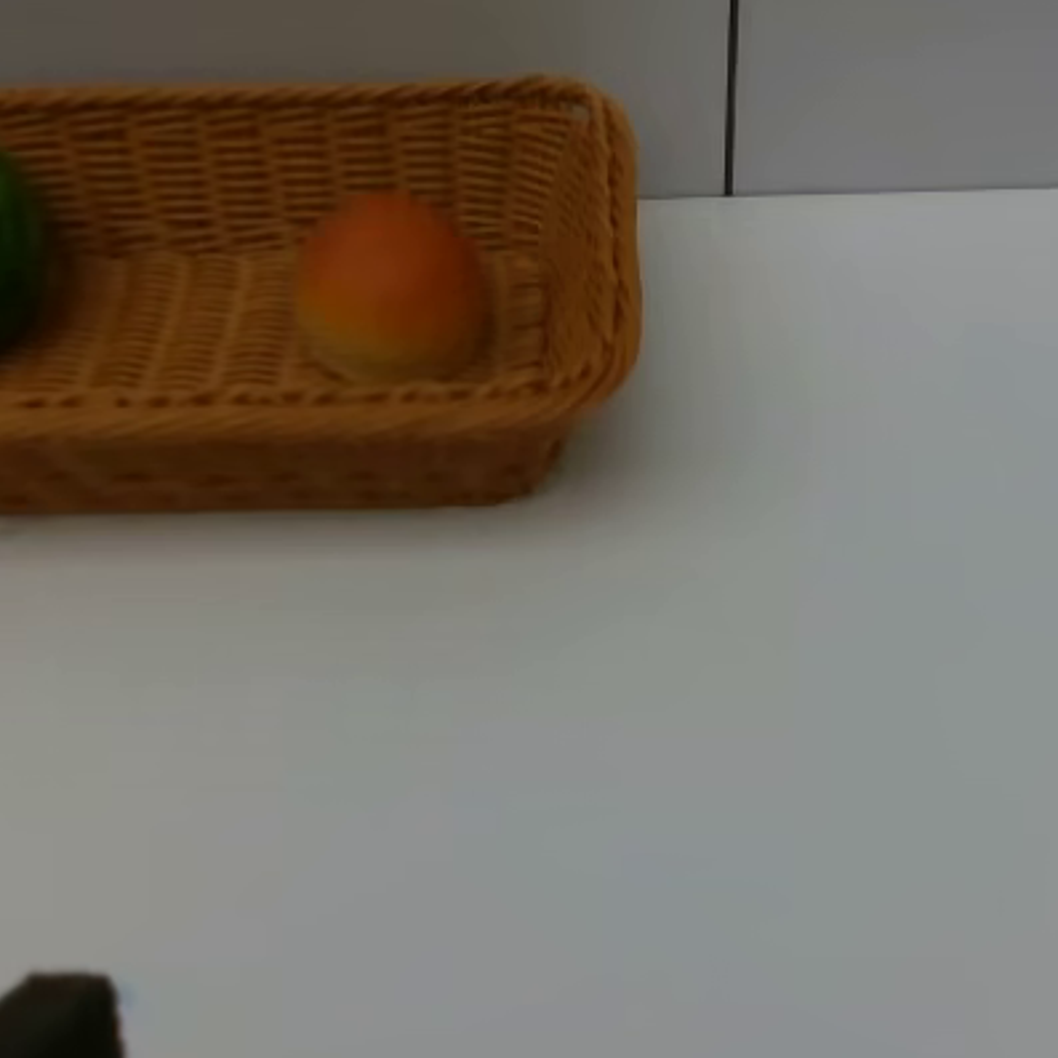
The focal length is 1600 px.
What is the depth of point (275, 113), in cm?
61.2
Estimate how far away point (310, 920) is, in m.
0.435
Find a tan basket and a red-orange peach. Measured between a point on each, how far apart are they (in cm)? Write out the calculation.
Tan basket: at (174, 449), depth ≈ 50.4 cm
Red-orange peach: at (390, 286), depth ≈ 54.4 cm
Gap across the image ≈ 8.6 cm
Depth gap = 54.4 - 50.4 = 4.0 cm
Straight-line distance = √(gap across the image² + depth gap²) = √(8.6² + 4.0²) = 9.5 cm
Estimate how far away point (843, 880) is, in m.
0.437
